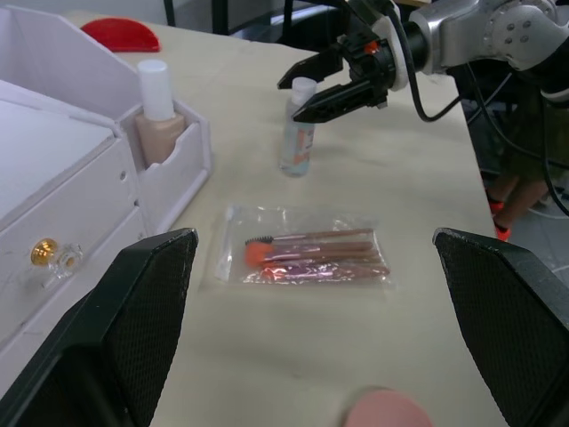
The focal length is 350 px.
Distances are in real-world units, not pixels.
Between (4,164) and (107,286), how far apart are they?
0.16m

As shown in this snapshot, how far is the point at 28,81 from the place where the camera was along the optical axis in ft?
1.08

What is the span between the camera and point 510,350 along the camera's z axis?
68 millimetres

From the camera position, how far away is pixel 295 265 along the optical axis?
11.69 inches

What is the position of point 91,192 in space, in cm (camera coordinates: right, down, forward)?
(-10.4, -1.0, 18.6)

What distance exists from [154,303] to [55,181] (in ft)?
0.44

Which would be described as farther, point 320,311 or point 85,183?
point 320,311

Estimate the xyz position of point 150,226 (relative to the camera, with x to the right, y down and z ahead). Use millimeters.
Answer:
(-103, 12, 267)

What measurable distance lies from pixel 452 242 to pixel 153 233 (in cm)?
23.9

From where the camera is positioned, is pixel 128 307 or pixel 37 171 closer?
pixel 128 307

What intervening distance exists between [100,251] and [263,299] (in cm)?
12.5

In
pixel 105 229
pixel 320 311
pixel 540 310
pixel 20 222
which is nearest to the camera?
pixel 540 310

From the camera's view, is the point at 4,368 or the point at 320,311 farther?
the point at 320,311

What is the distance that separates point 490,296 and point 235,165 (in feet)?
1.15

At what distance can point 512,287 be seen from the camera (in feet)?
0.22

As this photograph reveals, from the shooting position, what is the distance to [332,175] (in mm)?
402

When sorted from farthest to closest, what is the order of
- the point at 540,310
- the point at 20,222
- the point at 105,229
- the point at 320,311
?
the point at 320,311
the point at 105,229
the point at 20,222
the point at 540,310

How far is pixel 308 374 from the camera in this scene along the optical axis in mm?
233

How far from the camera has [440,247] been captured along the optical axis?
9.9cm

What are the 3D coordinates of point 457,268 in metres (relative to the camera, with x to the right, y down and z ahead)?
(0.044, 0.015, 0.089)

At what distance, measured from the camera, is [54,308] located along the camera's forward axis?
17.7cm

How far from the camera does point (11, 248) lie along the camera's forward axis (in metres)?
0.15

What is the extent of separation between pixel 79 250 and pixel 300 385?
15.8cm
